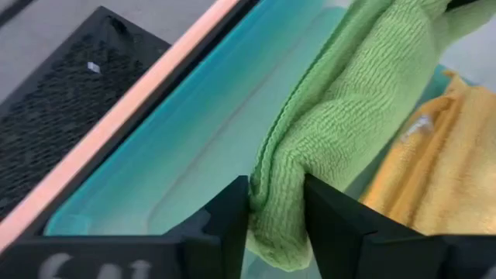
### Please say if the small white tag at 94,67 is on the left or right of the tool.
left

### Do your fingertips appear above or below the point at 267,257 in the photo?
above

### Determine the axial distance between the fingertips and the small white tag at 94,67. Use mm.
344

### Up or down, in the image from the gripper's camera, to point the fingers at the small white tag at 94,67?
up

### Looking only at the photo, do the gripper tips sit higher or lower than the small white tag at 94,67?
lower

